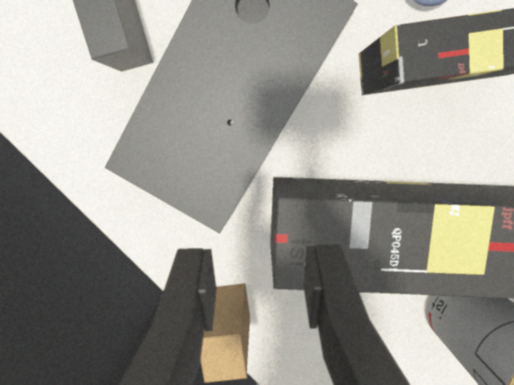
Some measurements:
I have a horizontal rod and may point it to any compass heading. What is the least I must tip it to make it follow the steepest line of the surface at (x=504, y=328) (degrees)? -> About 90°.
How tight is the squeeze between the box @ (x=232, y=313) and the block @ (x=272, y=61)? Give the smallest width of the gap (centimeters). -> About 6 cm.
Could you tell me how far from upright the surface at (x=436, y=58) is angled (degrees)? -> About 90°.
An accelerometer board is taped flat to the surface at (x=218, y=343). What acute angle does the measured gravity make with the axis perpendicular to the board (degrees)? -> About 0°.
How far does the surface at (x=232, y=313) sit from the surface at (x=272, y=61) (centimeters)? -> About 20 cm.
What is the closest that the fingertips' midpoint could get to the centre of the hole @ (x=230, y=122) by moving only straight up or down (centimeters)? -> About 6 cm.
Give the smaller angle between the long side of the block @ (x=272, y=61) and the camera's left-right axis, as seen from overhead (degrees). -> About 59°.
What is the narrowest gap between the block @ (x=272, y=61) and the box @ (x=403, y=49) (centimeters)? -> About 2 cm.
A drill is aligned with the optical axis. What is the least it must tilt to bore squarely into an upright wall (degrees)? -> About 80°.
